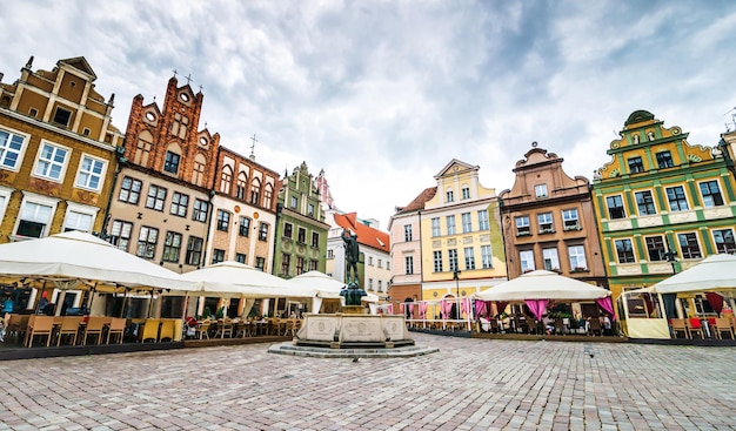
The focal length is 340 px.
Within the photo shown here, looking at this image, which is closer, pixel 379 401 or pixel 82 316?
pixel 379 401

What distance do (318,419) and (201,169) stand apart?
23086 millimetres

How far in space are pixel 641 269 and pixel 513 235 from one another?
327 inches

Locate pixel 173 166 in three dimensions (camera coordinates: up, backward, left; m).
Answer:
(3.23, -22.31, 12.71)

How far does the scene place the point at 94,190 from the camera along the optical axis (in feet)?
59.9

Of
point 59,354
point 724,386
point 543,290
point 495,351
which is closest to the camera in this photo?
point 724,386

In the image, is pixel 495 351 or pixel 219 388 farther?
pixel 495 351

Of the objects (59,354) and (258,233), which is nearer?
(59,354)

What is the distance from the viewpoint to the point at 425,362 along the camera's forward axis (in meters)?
8.98

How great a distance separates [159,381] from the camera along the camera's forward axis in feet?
21.0

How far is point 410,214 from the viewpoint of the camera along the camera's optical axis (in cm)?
3312

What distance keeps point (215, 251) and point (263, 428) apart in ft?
70.1

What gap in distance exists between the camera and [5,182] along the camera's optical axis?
15.6 m

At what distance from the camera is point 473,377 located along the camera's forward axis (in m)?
7.00

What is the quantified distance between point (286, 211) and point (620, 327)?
76.9 ft

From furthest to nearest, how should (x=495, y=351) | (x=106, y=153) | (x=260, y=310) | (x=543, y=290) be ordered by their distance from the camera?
(x=260, y=310)
(x=106, y=153)
(x=543, y=290)
(x=495, y=351)

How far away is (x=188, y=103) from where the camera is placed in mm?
23953

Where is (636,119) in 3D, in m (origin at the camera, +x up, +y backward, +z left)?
(7.19, -25.48, -20.04)

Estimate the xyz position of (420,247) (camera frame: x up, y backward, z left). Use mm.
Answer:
(-2946, -31703, -4856)

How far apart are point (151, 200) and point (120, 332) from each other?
1153 centimetres

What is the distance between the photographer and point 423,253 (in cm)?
3122

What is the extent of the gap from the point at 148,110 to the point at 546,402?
25278mm

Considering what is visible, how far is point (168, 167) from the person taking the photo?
869 inches
